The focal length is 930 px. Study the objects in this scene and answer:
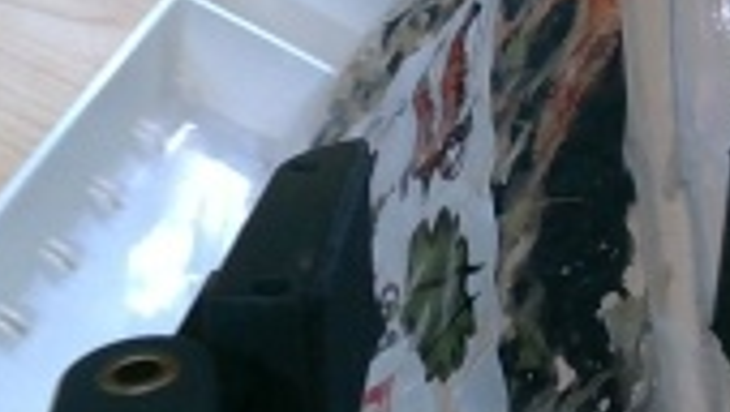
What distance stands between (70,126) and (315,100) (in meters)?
0.074

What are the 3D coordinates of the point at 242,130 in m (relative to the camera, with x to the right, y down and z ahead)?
(-0.043, -0.027, 0.343)

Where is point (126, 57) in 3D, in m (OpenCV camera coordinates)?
(-0.073, -0.046, 0.296)

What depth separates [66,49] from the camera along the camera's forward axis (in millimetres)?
353

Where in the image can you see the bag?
(568, 165)

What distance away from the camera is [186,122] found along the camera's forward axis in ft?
1.111

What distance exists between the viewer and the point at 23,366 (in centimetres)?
30.9

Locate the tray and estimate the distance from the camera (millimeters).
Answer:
(139, 203), 331 millimeters

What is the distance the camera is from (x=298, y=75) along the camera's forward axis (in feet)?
0.972

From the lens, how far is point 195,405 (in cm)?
6.9

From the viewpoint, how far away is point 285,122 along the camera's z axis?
32.9cm

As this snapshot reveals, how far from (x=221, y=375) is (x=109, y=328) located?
0.252 meters

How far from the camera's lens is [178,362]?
0.073 meters

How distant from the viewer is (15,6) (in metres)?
0.358
